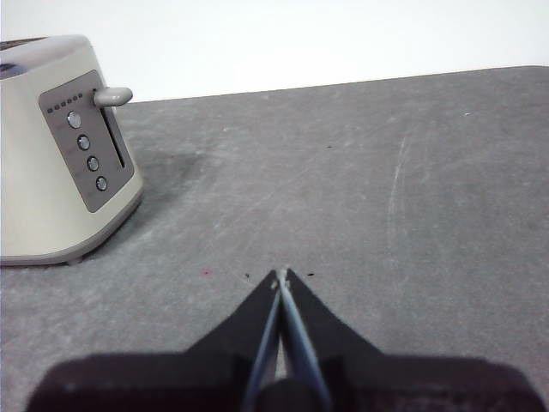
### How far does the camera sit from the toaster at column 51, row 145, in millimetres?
312 millimetres

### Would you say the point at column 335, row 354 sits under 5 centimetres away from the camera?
No

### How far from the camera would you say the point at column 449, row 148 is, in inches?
18.2 inches

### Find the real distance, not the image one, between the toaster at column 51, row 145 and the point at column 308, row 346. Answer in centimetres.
30.8 centimetres

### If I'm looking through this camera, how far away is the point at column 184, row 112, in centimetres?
72.4 centimetres

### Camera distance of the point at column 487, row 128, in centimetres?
49.1 centimetres

